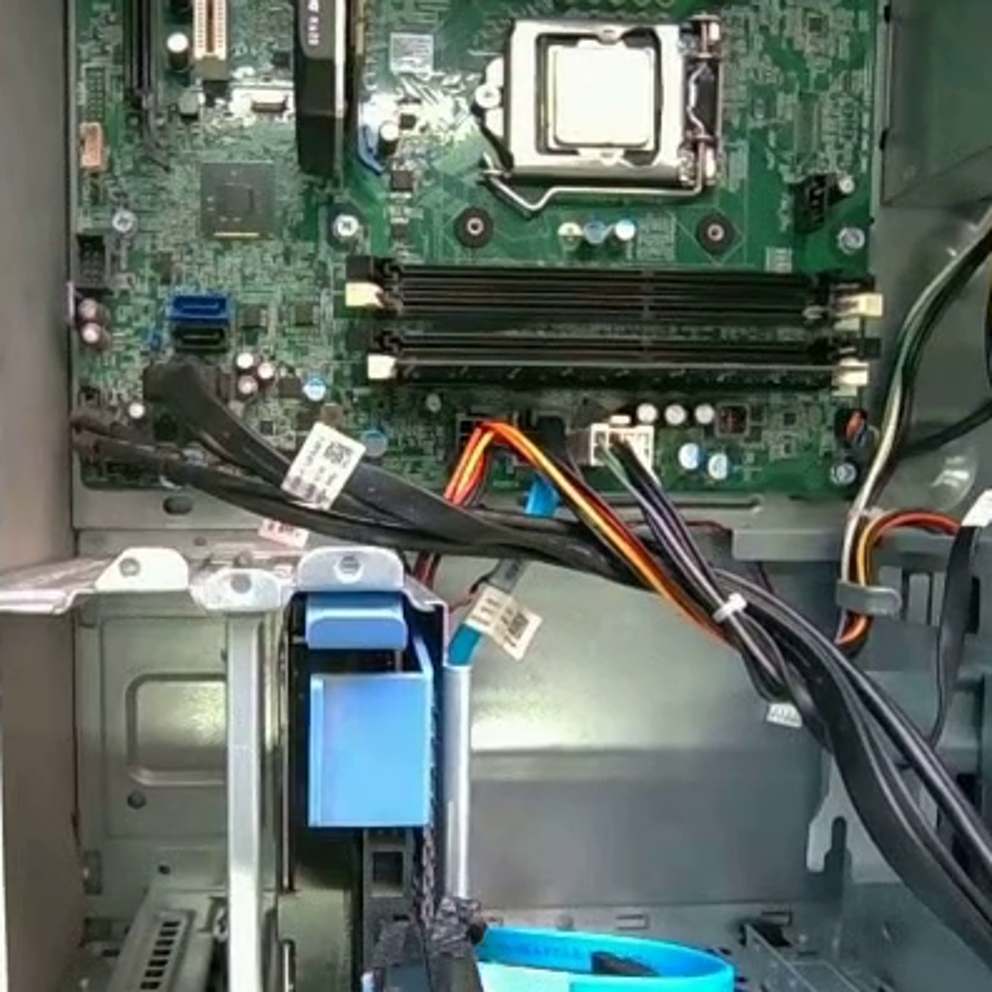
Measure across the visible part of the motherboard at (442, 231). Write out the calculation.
Physical span ≈ 24.1 cm
Opposite edges: (76, 231), (868, 231)
Span in the image = 868 − 76 = 792 px
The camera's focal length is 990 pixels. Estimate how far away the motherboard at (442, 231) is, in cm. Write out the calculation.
Depth = focal length × physical span / span in the image = 990 × 24.1 / 792 = 30.1 cm
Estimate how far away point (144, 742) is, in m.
0.318
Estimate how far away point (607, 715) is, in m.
0.331
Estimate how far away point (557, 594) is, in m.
0.327
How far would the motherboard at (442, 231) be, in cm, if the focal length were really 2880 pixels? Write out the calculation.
Depth = focal length × physical span / span in the image = 2880 × 24.1 / 792 = 87.6 cm
